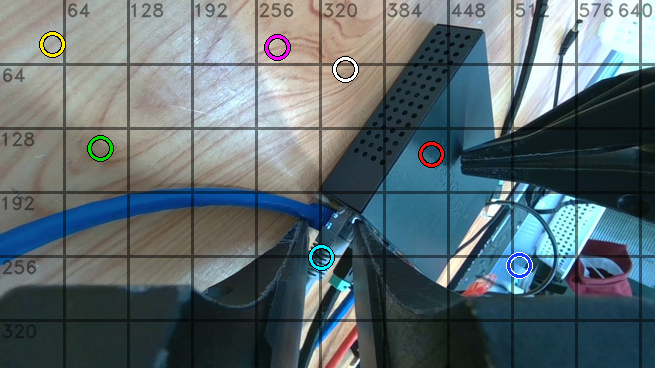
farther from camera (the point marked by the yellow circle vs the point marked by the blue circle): The point marked by the blue circle.
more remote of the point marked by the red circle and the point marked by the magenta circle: The point marked by the red circle.
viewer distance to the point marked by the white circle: 132 millimeters.
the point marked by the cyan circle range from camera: 147 millimeters.
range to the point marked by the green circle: 83 millimeters.
